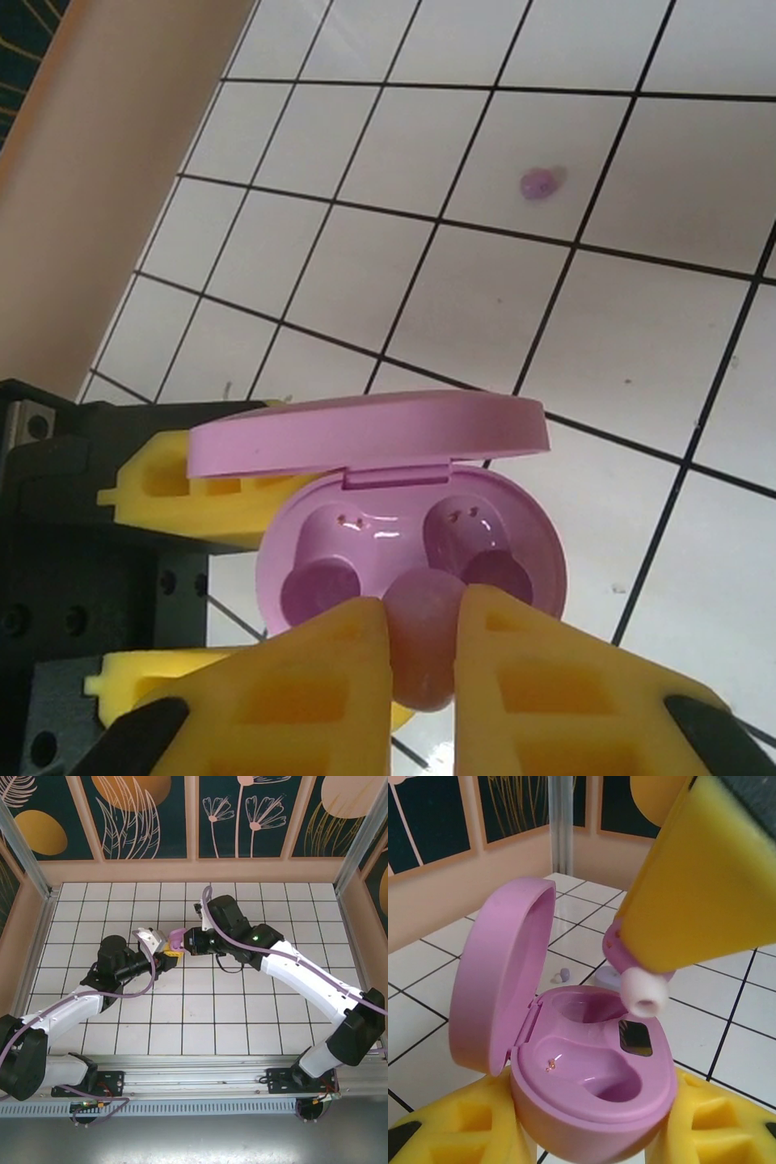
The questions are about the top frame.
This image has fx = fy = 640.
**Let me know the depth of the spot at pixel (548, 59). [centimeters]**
41.7

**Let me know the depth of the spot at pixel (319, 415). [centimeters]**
9.0

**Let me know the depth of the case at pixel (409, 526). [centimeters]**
11.8

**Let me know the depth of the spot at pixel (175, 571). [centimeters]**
17.3

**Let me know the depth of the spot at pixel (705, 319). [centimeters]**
32.2

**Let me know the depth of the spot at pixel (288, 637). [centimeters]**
7.7

